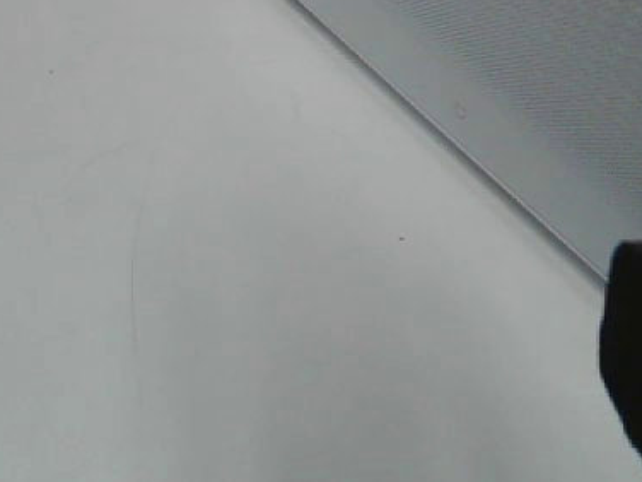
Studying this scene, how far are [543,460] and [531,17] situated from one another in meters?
0.19

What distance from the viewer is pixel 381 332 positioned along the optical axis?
0.41 metres

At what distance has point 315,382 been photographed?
39.3 centimetres

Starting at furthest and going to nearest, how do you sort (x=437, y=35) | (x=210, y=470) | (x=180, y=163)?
(x=180, y=163)
(x=437, y=35)
(x=210, y=470)

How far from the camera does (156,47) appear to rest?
51.8 cm

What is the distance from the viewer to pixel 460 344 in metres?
0.41

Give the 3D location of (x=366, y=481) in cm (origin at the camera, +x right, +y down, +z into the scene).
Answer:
(1.8, 9.9, 37.0)

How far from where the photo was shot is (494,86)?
1.346ft

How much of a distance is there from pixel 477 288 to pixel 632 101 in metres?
0.12

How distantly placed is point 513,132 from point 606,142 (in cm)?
6.0

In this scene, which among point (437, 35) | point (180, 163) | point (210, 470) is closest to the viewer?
point (210, 470)

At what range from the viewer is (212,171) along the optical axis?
46.1 cm

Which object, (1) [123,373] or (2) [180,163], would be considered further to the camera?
(2) [180,163]

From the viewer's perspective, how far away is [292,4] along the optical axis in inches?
21.25

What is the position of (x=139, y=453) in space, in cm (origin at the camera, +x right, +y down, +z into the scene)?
(-7.9, 9.1, 37.5)

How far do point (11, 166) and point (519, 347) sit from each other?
285mm

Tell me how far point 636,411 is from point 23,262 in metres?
0.36

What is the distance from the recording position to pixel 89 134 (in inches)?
18.78

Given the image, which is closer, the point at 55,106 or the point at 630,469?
the point at 630,469

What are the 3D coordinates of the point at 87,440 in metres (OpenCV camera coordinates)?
(-0.102, 0.086, 0.378)

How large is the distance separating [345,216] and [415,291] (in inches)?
2.17

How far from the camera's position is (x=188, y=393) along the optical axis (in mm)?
390

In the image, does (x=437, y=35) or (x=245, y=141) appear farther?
(x=245, y=141)
